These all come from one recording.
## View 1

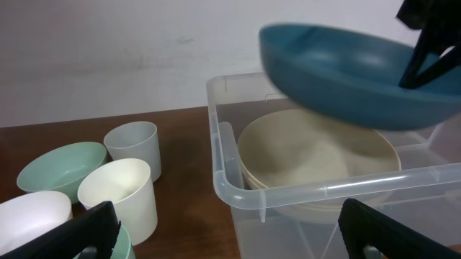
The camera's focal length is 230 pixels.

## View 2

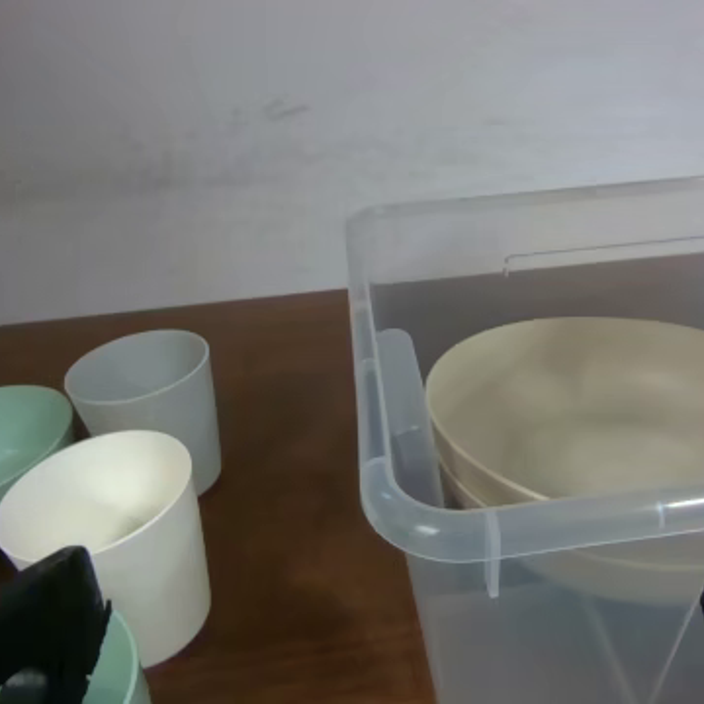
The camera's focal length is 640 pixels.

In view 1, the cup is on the left.
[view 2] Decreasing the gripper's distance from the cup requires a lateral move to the left.
